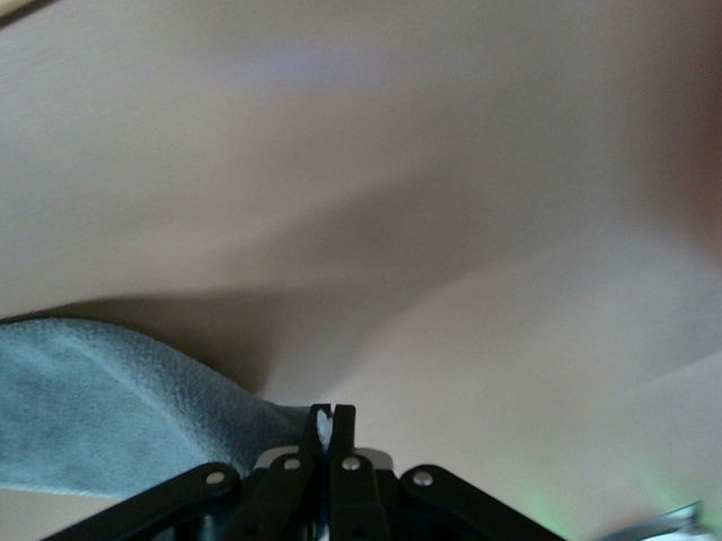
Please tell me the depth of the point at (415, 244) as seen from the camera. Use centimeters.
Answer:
20.7
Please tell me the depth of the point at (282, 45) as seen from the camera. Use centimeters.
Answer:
15.0
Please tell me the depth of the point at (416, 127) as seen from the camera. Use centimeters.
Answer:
17.6
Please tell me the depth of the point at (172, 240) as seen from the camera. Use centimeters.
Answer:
18.0
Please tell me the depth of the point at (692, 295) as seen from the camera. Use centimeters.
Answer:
27.5
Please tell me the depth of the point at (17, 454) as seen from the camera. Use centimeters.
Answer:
20.9
